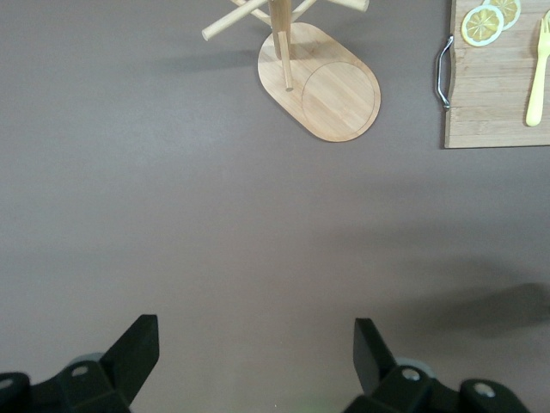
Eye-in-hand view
- So how far away from us is the spot at x=216, y=95 in this picture? Use a full sentence.
- Relative to the camera, the spot at x=216, y=95 sits at a depth of 559 millimeters.
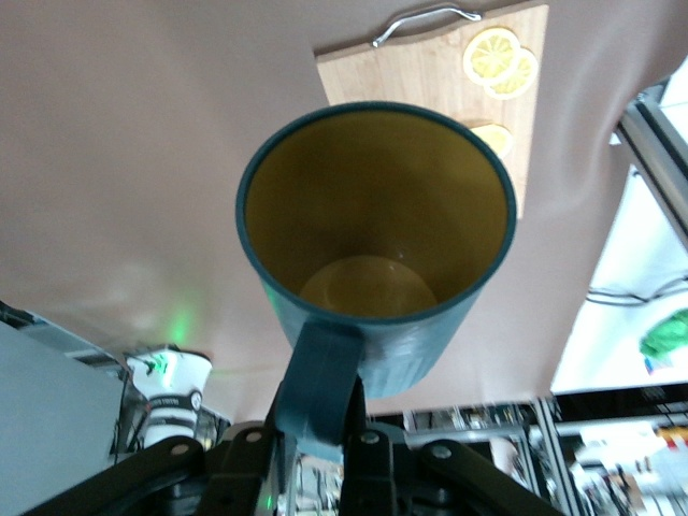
- So how far away from us is the spot at x=263, y=337 in this picture? Use a full sentence.
- Relative to the camera, the spot at x=263, y=337 sits at a depth of 1023 millimeters.
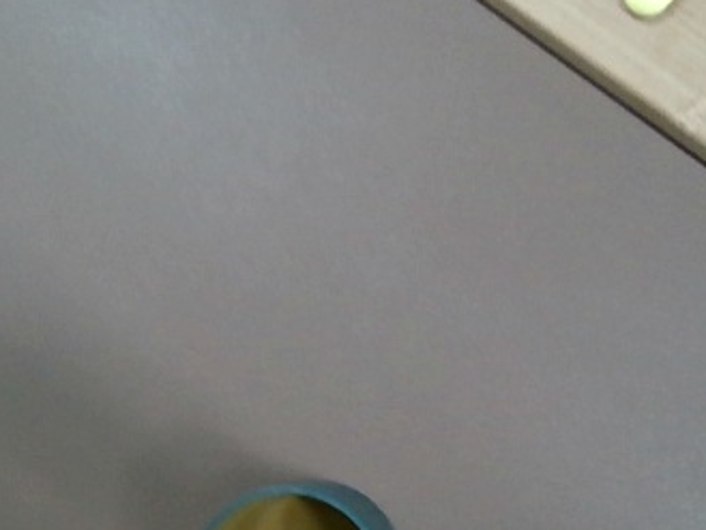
- So how far away from us is the spot at x=286, y=13 in this picture? Use a full sentence.
- Relative to the camera, the spot at x=286, y=13 sits at a depth of 464 millimeters.
